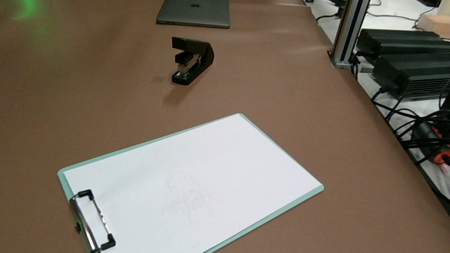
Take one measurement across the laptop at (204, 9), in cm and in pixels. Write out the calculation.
True size ≈ 21.1 cm
Edges: (161, 7), (229, 11)
Size in the image = √((229 − 161)² + (11 − 7)²) = 68 px
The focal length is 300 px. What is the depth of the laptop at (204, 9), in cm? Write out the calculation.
Distance from the camera = focal length × true size / size in the image = 300 × 21.1 / 68 = 93.1 cm
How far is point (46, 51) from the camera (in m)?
0.659
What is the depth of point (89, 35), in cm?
74.8
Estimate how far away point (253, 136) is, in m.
0.514
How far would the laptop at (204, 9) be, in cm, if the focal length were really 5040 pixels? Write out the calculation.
Distance from the camera = focal length × true size / size in the image = 5040 × 21.1 / 68 = 1563.9 cm
